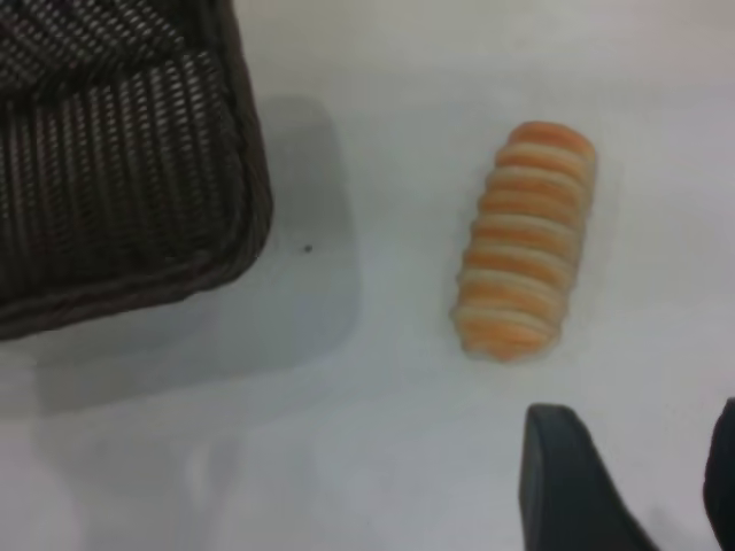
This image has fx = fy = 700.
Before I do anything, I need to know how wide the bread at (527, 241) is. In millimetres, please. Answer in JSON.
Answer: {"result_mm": 62}
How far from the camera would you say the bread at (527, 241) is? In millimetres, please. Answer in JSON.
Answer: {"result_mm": 384}
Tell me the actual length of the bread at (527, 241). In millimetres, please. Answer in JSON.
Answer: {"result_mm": 143}
